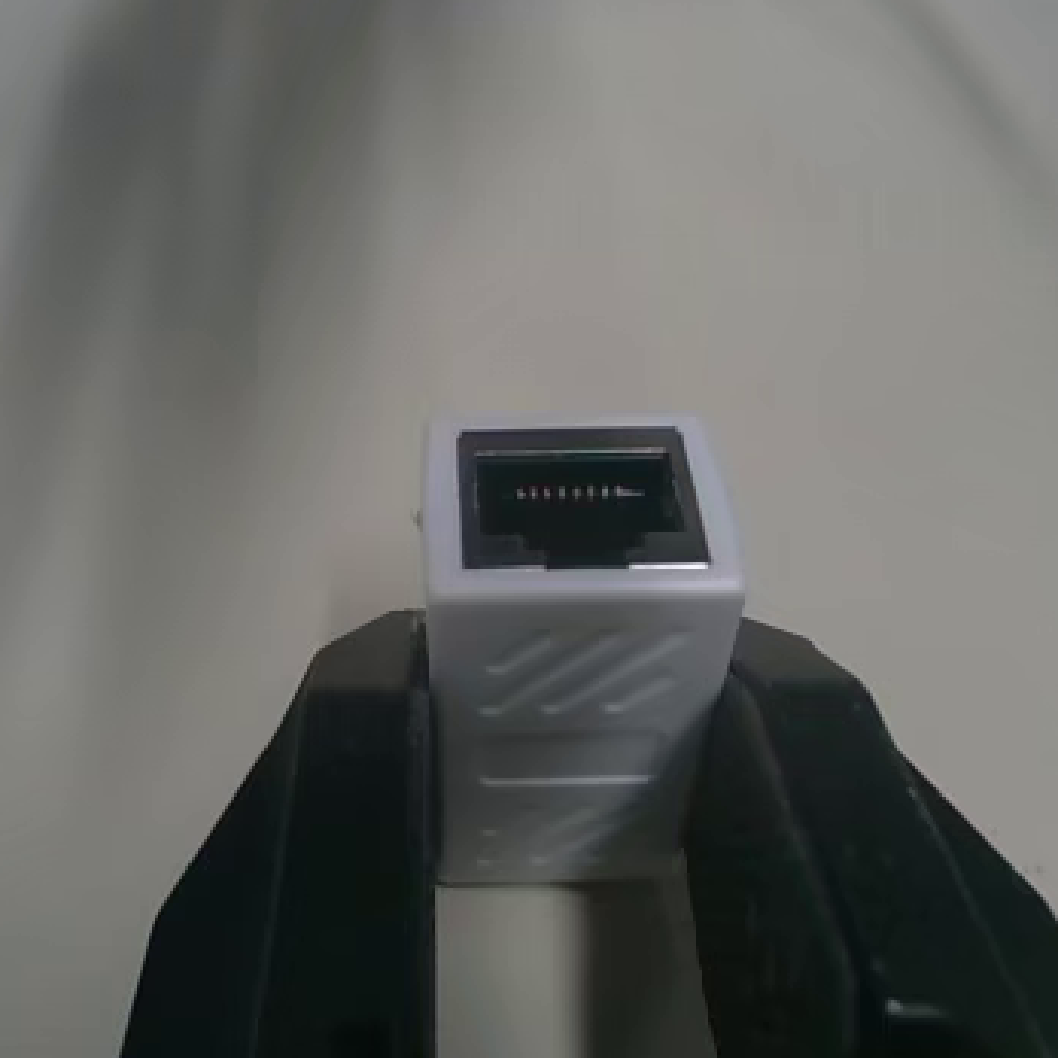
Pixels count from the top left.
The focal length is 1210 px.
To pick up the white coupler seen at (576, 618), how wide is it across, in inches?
0.8 inches.
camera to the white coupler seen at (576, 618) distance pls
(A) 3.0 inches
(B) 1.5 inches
A
